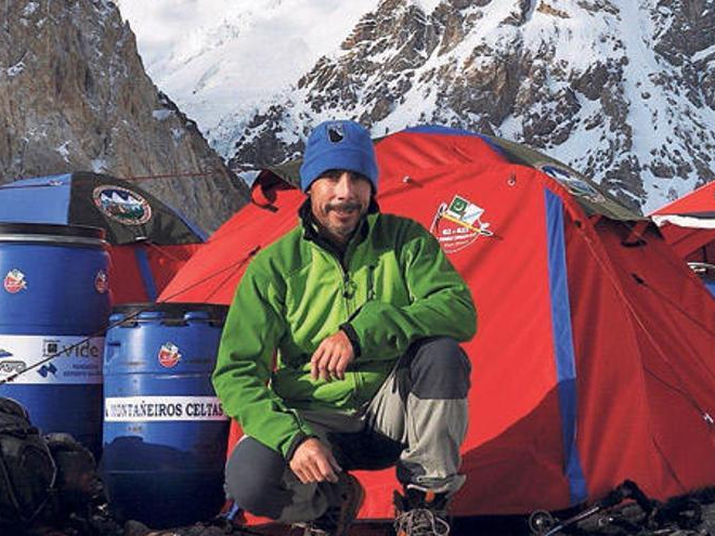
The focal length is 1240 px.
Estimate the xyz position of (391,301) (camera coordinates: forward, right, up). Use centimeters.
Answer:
(319, 9, -9)

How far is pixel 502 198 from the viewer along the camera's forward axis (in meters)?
4.64

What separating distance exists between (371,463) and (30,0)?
34.5 m

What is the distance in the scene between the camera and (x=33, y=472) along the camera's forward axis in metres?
3.86

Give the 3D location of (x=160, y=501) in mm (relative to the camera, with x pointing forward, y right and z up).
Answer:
(4332, -688, -818)

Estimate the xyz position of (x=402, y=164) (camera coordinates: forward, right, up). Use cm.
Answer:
(517, 19, 43)

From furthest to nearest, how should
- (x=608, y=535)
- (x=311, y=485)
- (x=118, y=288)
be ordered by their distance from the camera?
1. (x=118, y=288)
2. (x=608, y=535)
3. (x=311, y=485)

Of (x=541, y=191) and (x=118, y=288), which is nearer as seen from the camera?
(x=541, y=191)

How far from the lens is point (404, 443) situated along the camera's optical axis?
3130mm

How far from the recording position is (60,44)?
36.0m

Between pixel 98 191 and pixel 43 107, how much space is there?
27513 millimetres

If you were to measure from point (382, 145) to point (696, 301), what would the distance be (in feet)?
4.84

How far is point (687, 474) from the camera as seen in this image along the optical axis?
4.48 meters

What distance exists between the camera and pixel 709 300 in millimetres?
5258

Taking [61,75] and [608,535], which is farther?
[61,75]

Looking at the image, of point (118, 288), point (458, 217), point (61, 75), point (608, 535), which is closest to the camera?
point (608, 535)

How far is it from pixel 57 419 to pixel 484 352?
1.62 m

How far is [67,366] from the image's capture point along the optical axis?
4.69m

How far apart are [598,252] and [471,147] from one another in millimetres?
1000

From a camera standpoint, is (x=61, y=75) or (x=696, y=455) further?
(x=61, y=75)

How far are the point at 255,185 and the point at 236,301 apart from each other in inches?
92.0

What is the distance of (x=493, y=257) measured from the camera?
4.57m

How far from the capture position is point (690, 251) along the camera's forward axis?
15553 millimetres
